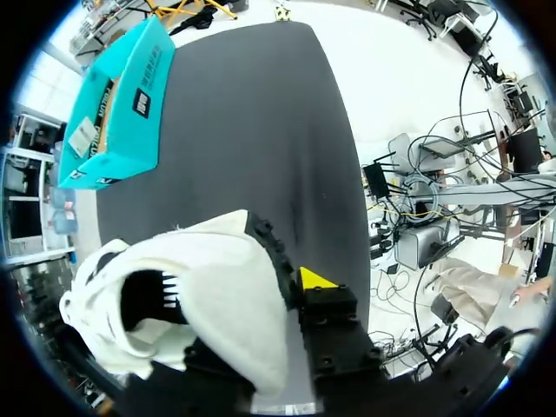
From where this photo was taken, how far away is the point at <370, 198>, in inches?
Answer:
38.2 in from the camera.
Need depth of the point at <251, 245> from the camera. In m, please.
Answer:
Maybe 0.097 m.
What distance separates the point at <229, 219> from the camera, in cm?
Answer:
The depth is 12.7 cm.
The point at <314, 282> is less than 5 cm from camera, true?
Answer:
No.
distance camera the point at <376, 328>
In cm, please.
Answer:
Looks like 109.5 cm.
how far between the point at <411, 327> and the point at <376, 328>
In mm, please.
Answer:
Best guess: 424 mm.
